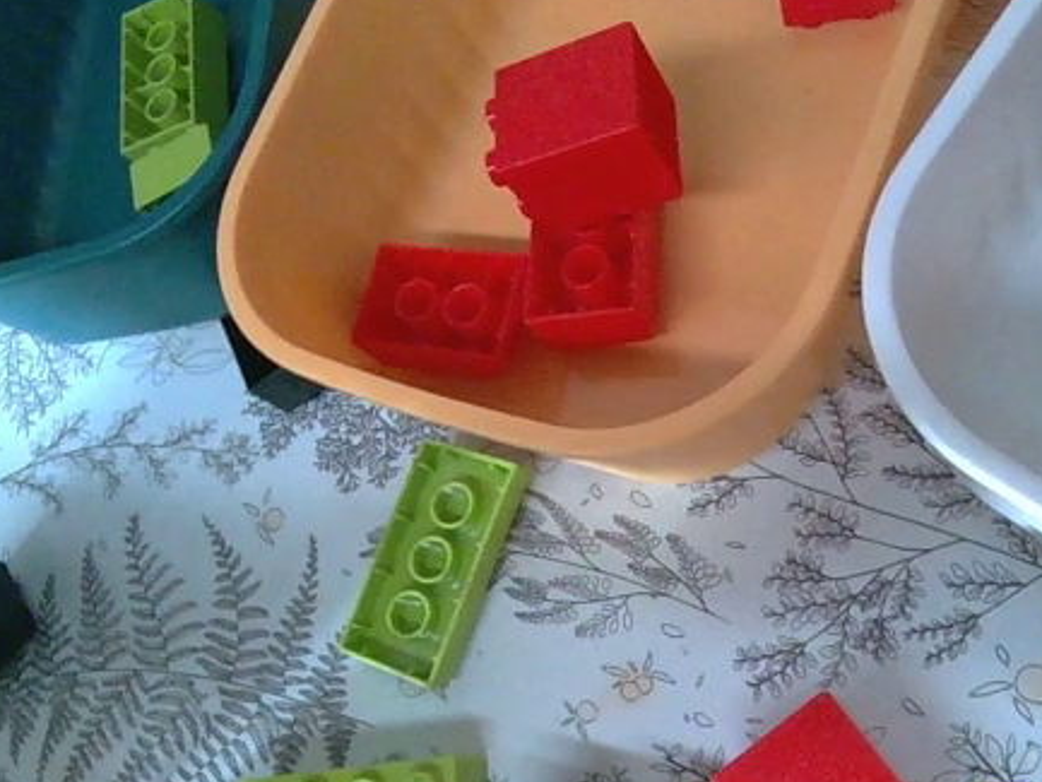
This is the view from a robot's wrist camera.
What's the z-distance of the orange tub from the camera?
~275 mm
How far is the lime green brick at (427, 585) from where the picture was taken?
~260 mm
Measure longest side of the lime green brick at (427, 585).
~64 mm
